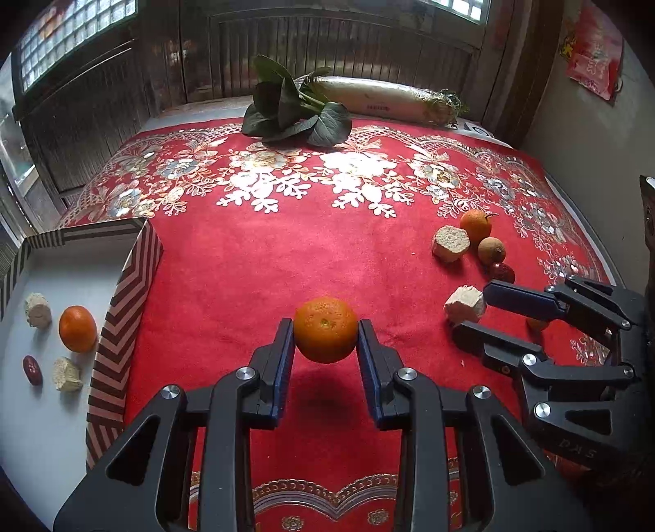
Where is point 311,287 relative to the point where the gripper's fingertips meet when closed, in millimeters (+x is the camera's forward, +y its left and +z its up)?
(41, 8, 21)

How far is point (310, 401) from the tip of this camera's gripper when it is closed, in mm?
40

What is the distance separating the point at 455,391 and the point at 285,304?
0.381 ft

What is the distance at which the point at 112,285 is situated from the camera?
0.494ft

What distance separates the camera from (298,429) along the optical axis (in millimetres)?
116

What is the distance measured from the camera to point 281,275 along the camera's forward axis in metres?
0.175

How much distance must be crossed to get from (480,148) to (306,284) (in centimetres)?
42.2

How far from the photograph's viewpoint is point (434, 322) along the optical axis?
16.1cm

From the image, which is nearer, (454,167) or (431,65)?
(454,167)

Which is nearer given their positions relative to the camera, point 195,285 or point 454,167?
point 195,285

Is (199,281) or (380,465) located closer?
(380,465)

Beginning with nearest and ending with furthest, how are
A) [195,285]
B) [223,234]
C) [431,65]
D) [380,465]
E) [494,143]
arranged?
[380,465] < [195,285] < [223,234] < [494,143] < [431,65]

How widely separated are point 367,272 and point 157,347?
15.7cm

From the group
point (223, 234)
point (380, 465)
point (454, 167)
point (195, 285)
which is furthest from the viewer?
point (454, 167)

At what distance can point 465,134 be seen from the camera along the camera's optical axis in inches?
15.04

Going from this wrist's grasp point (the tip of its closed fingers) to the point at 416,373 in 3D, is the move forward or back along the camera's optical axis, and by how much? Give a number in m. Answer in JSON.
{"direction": "back", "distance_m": 0.053}

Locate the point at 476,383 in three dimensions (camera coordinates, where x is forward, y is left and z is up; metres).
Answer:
(0.134, -0.101, -0.078)

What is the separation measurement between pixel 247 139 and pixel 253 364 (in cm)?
30.6

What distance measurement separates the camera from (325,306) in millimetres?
112

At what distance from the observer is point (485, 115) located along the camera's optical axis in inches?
19.73

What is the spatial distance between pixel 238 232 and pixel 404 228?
142mm

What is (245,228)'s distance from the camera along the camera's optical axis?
199mm

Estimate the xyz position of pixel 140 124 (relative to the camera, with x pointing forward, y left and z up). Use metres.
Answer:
(0.478, 0.516, 0.401)

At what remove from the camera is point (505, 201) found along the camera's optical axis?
269 mm

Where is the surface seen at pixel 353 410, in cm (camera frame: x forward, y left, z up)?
(12.4, -1.6, -8.0)

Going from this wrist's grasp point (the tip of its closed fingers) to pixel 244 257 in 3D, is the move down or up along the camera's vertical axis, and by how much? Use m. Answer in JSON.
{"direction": "up", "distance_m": 0.042}

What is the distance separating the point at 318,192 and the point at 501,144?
1.417 ft
